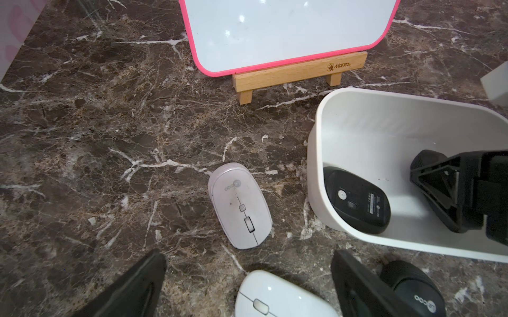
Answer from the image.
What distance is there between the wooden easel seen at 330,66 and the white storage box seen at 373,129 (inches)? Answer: 4.2
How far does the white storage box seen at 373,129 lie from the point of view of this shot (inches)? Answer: 10.4
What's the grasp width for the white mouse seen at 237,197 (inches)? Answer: 2.2
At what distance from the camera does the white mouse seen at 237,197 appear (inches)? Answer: 7.9
